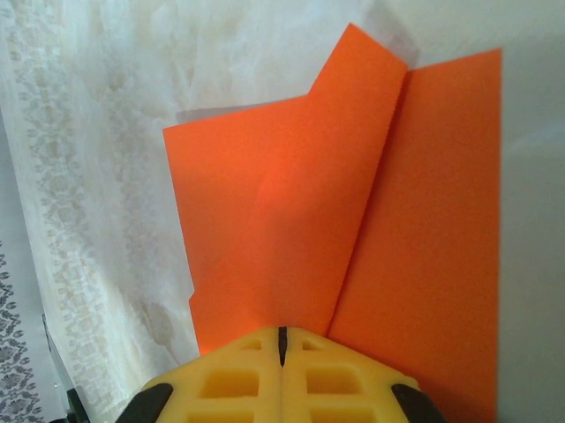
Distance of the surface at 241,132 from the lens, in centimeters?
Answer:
Somewhere near 9.4 centimeters.
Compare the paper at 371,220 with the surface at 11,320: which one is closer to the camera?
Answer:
That's the paper at 371,220.
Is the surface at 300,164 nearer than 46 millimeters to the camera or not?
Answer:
No
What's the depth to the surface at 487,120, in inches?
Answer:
2.0 inches or so.
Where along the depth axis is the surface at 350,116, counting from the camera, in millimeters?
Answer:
Somewhere near 66 millimeters.
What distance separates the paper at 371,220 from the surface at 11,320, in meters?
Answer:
0.767 meters or so.
